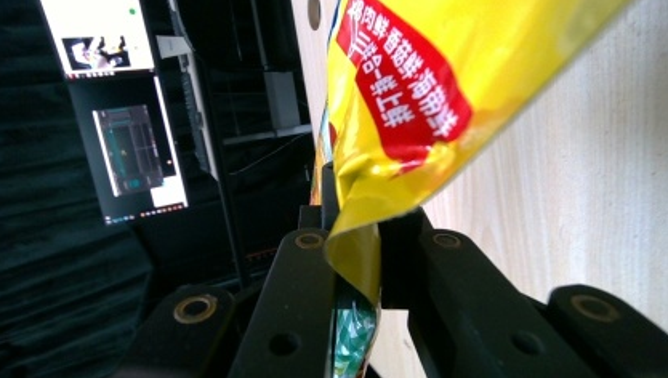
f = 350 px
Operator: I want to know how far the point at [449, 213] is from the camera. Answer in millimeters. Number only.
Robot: 312
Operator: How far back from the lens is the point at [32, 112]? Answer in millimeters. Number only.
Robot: 1734
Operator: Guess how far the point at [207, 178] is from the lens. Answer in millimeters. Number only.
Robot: 1799
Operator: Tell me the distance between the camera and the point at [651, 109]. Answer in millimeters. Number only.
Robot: 163
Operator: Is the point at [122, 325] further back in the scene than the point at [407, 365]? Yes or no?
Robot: yes
